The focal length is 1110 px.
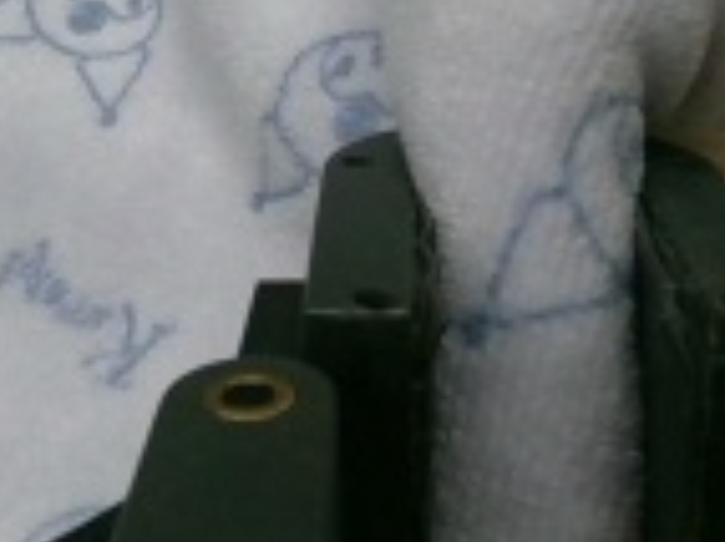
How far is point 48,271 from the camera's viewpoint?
0.11 metres

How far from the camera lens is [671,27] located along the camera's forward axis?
8.9cm

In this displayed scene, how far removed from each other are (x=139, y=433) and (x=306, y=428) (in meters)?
0.04

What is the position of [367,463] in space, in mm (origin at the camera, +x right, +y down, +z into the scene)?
(0, 13, 77)

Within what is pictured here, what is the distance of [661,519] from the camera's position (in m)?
0.08

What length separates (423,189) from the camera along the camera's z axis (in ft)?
0.30

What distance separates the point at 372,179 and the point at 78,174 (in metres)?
0.04

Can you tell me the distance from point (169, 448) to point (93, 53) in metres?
0.07

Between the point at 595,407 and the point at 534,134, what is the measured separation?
0.02 m

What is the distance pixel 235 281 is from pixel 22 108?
0.126 ft

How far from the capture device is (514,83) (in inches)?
3.49

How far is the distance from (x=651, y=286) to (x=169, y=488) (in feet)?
0.13

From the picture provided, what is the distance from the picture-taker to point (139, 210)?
0.375ft

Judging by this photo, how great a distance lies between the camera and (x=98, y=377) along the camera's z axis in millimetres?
103

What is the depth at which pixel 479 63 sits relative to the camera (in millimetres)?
90

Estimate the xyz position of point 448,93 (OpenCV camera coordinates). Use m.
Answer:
(0.007, -0.015, 0.091)

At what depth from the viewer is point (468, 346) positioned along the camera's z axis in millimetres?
88

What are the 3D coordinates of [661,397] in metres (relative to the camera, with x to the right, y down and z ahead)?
(0.022, 0.009, 0.081)
